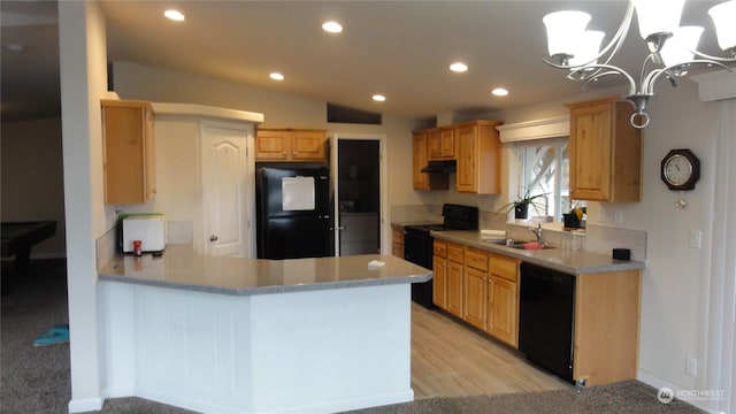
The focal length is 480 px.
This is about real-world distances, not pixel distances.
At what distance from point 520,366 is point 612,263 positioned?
109 cm

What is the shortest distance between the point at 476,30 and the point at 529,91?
4.72 feet

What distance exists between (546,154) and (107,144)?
383 cm

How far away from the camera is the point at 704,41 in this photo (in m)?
2.68

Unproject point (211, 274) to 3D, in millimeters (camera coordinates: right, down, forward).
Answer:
(-991, 425, 3027)

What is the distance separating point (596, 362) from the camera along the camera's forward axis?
11.3ft

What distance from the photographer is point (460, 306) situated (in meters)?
4.82

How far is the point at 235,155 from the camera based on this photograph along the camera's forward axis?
520 cm

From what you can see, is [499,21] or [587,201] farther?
[587,201]

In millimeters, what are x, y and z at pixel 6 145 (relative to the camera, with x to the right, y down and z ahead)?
(-6203, -1055, 8227)

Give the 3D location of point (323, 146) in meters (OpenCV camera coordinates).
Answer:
(-0.54, -0.73, 5.80)

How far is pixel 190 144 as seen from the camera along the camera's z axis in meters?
4.62

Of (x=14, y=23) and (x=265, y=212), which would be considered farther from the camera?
(x=265, y=212)

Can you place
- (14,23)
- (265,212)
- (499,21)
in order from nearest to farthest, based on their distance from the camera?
(499,21)
(14,23)
(265,212)

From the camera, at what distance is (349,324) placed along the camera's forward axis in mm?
3025

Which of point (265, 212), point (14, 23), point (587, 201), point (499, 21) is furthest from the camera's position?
point (265, 212)

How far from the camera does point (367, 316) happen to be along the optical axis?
3.06 m

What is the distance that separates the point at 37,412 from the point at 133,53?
3.25m

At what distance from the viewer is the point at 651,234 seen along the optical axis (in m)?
3.47

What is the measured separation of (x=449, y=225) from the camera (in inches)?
227

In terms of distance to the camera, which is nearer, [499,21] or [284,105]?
[499,21]

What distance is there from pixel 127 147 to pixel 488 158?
3394 mm

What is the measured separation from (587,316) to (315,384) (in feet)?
6.38
